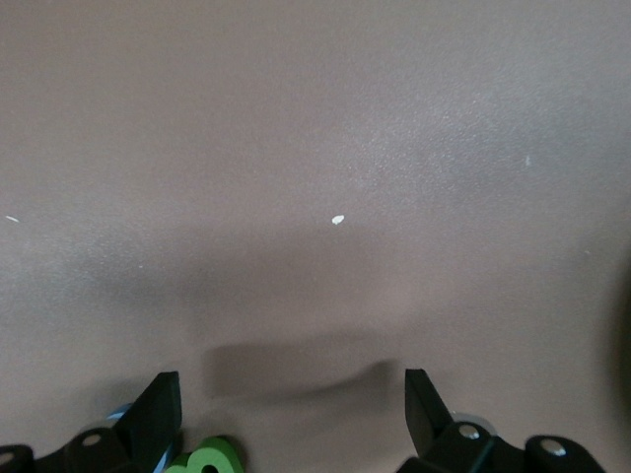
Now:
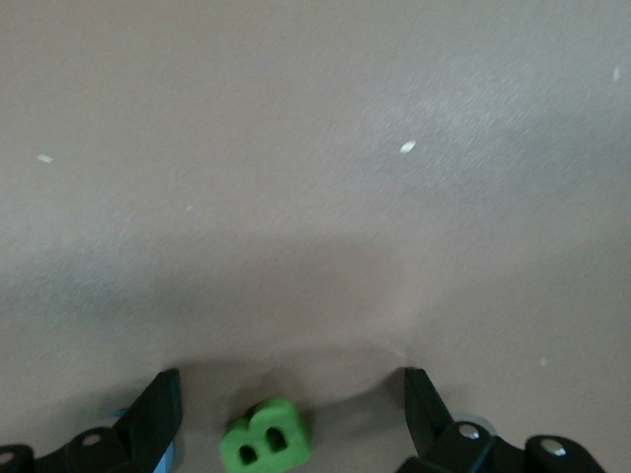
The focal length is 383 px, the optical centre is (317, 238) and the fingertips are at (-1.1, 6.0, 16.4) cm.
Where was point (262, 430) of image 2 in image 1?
[198, 467]
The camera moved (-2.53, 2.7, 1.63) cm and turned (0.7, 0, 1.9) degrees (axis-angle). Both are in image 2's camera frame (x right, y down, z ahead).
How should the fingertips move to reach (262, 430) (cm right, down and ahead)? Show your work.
In image 1: (198, 467)
Lens distortion: small
Corrected for the turn = (198, 467) rotated by (-0.7, 0, -1.9) degrees = (205, 477)
Shift in x = 205 - 262 = -57 px
Pixels from centre = 205 - 317 = -112 px
Depth = (focal length × move right - pixels from centre × move ahead) / shift = (383 × (-2.53) - (-112) × 1.63) / (-57) = (-968.99 - (-182.56)) / (-57) = -786.43 / (-57) = 13.8 cm
Right of the camera = (x - centre x) × depth / focal length = (262 - 317) × 13.8 / 383 = -2.0 cm
Down from the camera = (y - centre y) × depth / focal length = (430 - 238) × 13.8 / 383 = 6.9 cm
From the fingertips = (right, down, depth) - fingertips = (-2.0, 6.9, 13.8) - (-1.1, 6.0, 16.4) = (-0.9, 0.9, -2.6) cm
Would closing now pinch that exact spot? maybe
